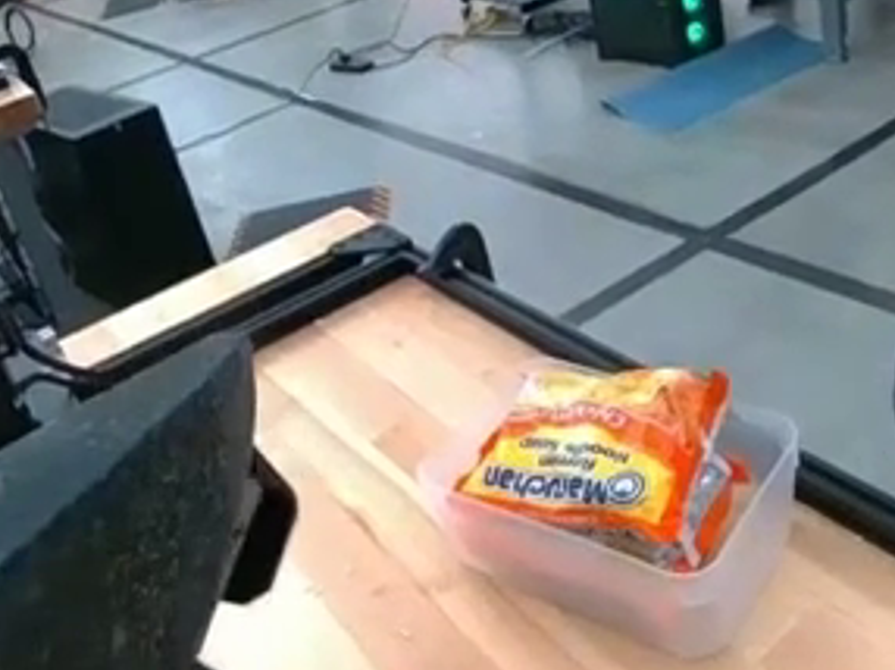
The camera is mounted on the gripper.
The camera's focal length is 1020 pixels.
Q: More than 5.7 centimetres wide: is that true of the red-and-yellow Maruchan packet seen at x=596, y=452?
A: yes
